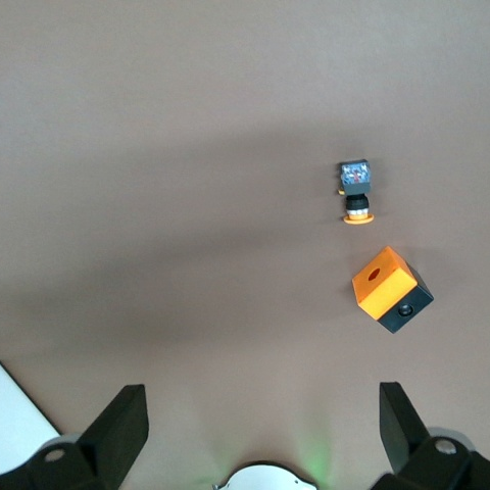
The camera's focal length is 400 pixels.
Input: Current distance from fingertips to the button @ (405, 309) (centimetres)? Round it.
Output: Looks like 37 cm.
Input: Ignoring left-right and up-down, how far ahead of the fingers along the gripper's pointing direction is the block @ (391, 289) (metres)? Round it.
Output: That'd be 0.32 m.
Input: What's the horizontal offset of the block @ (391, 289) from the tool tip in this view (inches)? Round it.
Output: Best guess: 5 in to the right.
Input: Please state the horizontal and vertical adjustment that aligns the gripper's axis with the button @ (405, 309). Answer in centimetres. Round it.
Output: Move the gripper 16 cm to the right and 6 cm down.
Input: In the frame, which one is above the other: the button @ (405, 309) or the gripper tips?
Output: In the frame, the button @ (405, 309) is above the gripper tips.
